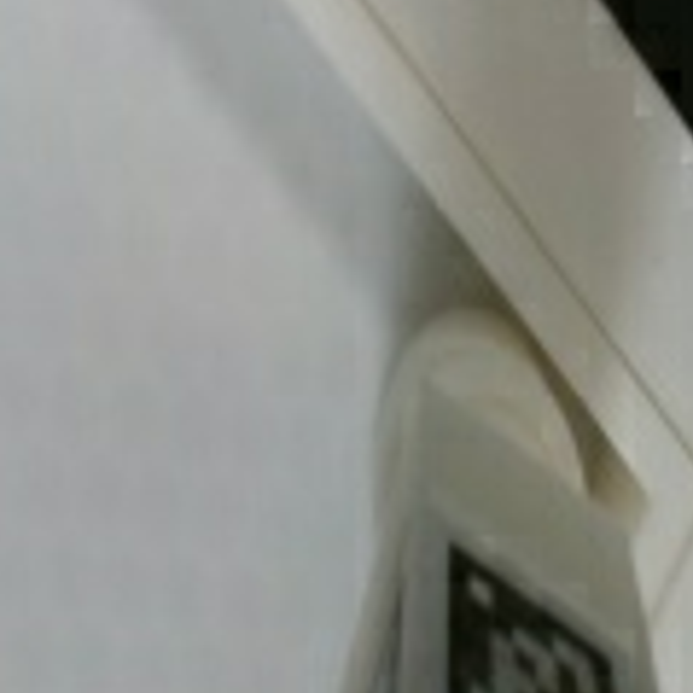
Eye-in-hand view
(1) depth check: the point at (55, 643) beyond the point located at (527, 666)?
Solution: yes
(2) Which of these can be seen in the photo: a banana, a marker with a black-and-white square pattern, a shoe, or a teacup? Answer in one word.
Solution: Marker
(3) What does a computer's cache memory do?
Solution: It keeps frequently used data close to the processor so it can be reached faster.
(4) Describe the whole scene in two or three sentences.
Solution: A pale, rounded piece with a flat face sits at the lower right, and part of a black-and-white square pattern shows on that face. A long off-white edge runs diagonally across the upper right, beside a plain light grey surface that fills the left side. The picture is blurry, and a dark area shows in the top right corner.
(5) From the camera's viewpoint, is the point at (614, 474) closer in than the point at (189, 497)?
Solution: yes
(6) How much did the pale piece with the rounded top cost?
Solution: The photo can't show what it cost, so I can't tell.
